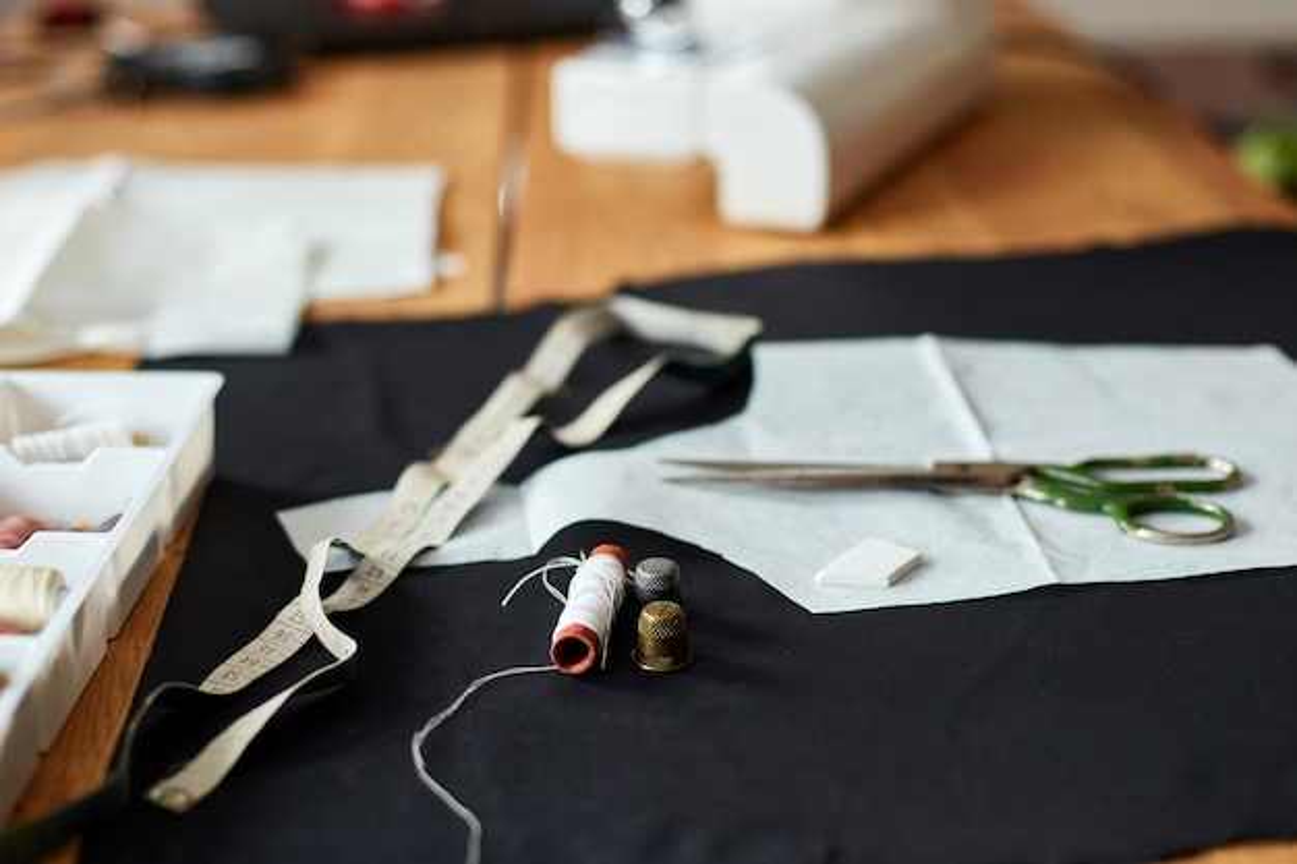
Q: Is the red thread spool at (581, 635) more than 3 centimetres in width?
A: Nope.
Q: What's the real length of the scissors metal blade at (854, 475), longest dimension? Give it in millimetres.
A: 125 millimetres.
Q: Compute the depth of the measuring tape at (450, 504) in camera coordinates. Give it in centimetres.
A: 91.7 centimetres.
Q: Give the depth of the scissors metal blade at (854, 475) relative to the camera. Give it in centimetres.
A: 91.9 centimetres.
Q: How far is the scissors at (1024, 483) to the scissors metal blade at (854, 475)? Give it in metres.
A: 0.060 metres.
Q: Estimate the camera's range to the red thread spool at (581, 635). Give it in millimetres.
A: 806 millimetres.
